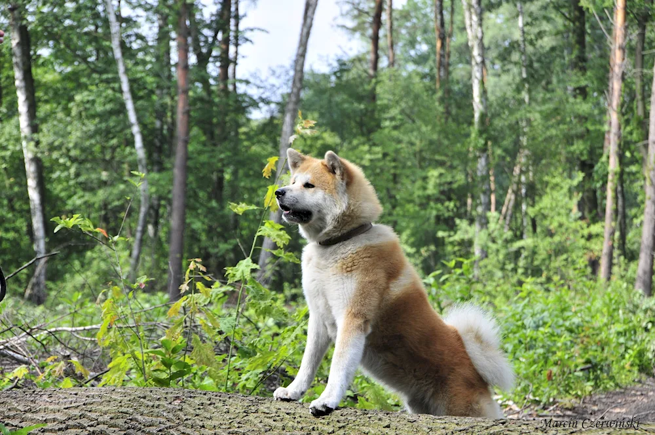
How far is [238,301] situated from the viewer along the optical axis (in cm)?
361

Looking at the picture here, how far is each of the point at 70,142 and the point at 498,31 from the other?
28.4 metres

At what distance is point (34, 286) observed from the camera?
1468 centimetres

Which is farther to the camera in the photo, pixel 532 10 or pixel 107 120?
pixel 532 10

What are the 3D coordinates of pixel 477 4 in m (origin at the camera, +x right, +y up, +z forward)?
(3.95, 5.59, 15.55)

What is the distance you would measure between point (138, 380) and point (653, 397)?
5.01m

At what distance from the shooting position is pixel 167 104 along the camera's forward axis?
18.6m

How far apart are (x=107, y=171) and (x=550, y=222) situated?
12.7 m

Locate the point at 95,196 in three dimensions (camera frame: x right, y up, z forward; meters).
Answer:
(-6.86, 0.61, 17.47)

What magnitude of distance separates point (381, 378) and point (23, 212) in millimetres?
19877

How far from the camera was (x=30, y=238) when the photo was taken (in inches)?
783

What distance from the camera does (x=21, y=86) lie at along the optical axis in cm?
1554

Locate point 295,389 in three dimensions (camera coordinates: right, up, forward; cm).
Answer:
(-17, -92, 315)

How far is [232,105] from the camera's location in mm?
18984

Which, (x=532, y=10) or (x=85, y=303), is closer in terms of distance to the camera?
(x=85, y=303)

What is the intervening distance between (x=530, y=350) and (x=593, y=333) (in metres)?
0.97

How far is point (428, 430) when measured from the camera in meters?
2.40

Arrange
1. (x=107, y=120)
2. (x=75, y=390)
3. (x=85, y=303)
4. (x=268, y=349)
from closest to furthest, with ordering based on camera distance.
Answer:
(x=75, y=390) → (x=268, y=349) → (x=85, y=303) → (x=107, y=120)

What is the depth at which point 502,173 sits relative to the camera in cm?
3106

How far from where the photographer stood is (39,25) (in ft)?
53.8

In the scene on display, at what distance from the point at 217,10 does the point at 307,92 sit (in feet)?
28.8

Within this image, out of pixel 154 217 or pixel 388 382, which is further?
pixel 154 217

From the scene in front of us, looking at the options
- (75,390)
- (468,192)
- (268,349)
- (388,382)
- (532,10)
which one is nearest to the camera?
(75,390)
